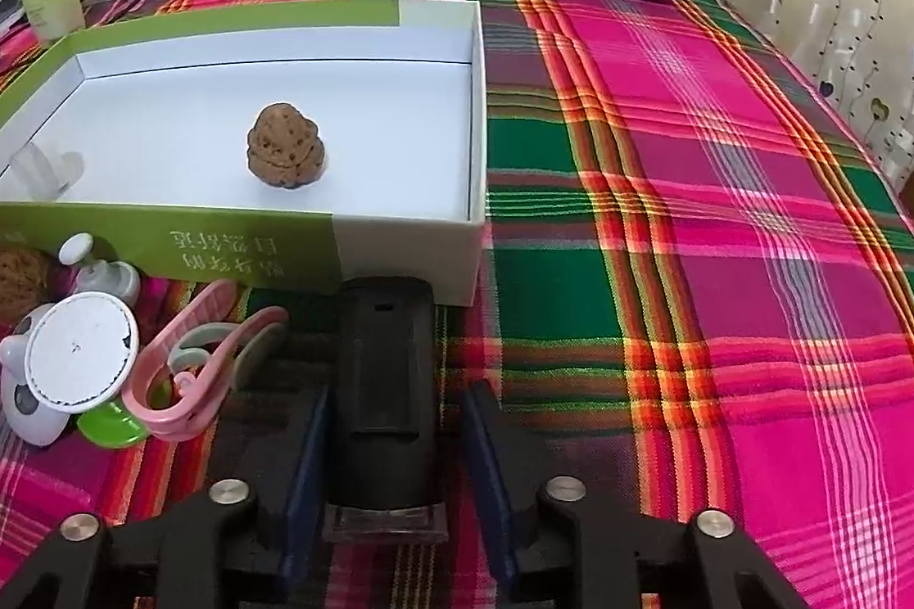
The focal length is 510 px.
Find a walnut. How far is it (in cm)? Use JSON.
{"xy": [287, 153], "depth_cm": 16.4}
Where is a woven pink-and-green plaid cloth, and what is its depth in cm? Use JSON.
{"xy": [714, 308], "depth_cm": 14.1}
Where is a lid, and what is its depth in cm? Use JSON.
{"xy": [82, 349], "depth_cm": 10.5}
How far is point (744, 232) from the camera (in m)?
0.16
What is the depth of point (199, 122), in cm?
21.4
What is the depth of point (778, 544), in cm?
9.0
